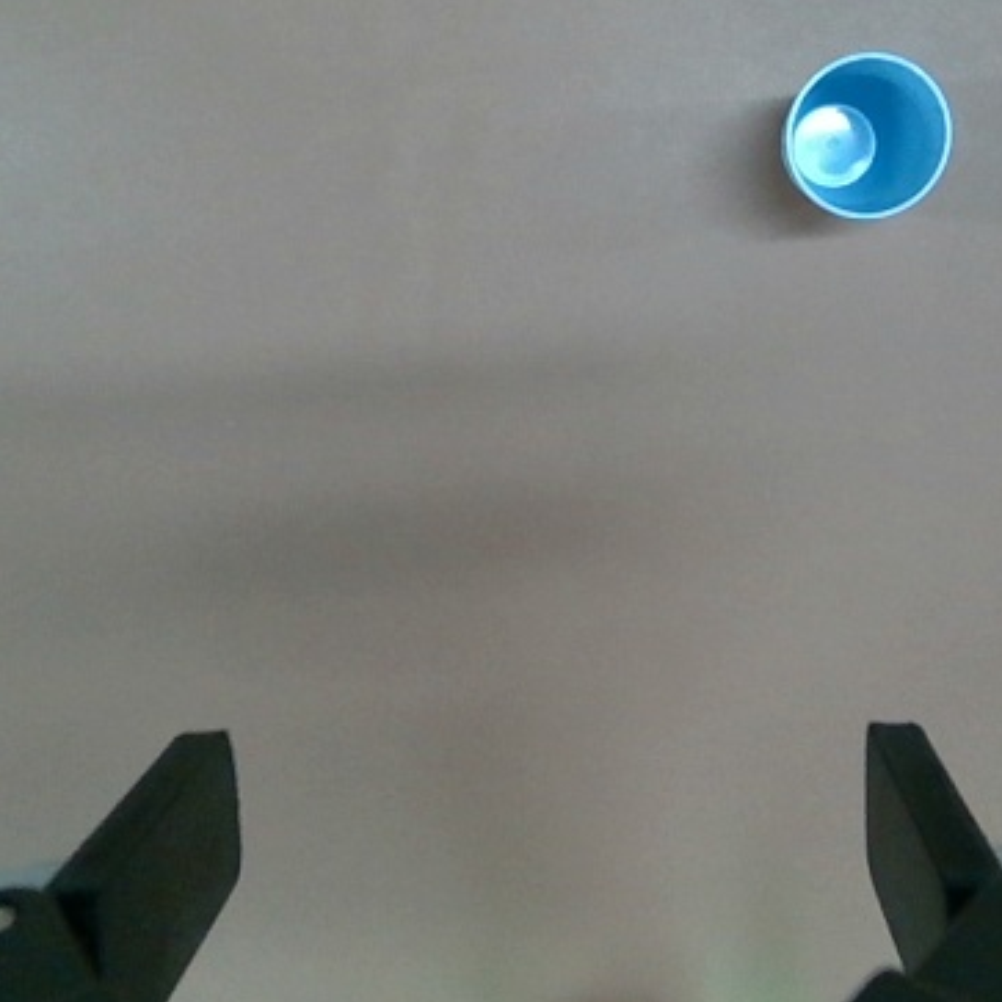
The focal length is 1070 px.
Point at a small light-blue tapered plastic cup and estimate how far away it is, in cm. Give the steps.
Position in the image: (870, 122)
Opposite edges: (868, 53), (868, 219)
Size in pixels = 219 - 53 = 166 px
Actual size ≈ 8.2 cm
Distance = focal length · actual size / size in pixels = 1070 · 8.2 / 166 = 52.9 cm
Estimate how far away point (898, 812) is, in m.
0.129
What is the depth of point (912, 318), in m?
0.631
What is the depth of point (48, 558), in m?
0.673
